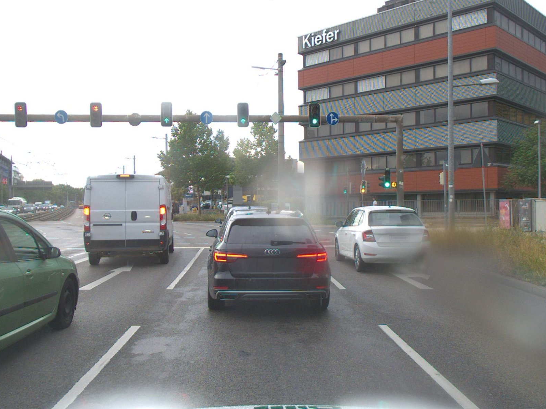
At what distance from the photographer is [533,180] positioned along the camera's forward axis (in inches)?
1786

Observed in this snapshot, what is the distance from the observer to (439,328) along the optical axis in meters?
6.87

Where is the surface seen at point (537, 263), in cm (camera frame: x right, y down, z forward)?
(521, 111, 1089)

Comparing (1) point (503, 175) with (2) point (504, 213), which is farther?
(1) point (503, 175)

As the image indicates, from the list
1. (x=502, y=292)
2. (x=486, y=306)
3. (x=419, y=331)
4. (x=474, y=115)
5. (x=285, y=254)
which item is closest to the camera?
(x=419, y=331)

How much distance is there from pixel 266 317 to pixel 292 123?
61.5 ft

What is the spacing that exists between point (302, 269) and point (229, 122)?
18456 mm

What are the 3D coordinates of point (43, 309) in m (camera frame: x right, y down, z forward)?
(-2.48, 1.08, 5.94)

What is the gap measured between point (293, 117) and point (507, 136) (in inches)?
1286

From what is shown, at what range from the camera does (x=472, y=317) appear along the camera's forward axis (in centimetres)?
749

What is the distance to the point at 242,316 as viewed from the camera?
284 inches

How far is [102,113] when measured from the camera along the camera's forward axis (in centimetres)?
2439

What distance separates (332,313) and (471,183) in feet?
151

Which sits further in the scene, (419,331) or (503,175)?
(503,175)

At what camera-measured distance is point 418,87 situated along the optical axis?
5399 cm

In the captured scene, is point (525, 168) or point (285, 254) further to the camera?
point (525, 168)

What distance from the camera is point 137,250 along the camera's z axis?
1354cm

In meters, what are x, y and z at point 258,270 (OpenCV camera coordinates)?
(-0.20, 0.83, 7.32)

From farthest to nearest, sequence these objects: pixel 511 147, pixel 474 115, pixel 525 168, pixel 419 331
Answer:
pixel 474 115, pixel 511 147, pixel 525 168, pixel 419 331

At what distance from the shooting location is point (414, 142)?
2138 inches

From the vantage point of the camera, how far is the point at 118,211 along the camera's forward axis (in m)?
13.6

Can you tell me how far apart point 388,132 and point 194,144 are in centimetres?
1978

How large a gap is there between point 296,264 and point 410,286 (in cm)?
387
